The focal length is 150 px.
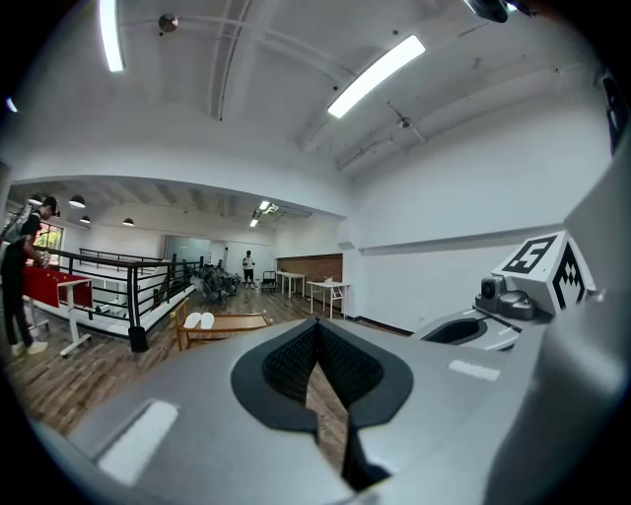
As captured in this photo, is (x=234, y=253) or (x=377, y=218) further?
(x=234, y=253)

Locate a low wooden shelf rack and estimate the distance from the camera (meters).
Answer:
[224,325], 0.908 meters

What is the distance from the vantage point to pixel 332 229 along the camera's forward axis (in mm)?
3795

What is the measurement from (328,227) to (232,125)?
308.0 centimetres

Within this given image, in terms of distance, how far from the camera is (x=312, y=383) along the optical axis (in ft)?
3.88

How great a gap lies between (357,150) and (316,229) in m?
2.47

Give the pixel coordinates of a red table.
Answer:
(54, 288)

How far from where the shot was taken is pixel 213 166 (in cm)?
172.5

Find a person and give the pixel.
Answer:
(17, 277)

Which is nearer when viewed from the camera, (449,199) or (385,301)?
(449,199)

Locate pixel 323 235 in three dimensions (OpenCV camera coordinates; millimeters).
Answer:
(194, -353, 4099)

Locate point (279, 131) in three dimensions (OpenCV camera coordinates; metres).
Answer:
(-0.669, -2.083, 2.219)

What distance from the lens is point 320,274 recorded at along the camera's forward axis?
13.855ft

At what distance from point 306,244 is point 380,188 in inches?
117.86

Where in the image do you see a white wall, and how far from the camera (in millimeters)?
[445,266], 1662 millimeters

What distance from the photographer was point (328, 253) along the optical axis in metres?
3.88

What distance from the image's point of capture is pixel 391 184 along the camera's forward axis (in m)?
2.31

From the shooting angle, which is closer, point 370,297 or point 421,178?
point 421,178

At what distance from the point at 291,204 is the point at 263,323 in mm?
1898

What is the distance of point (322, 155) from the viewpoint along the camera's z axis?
2.73 metres

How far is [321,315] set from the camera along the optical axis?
3.15 metres
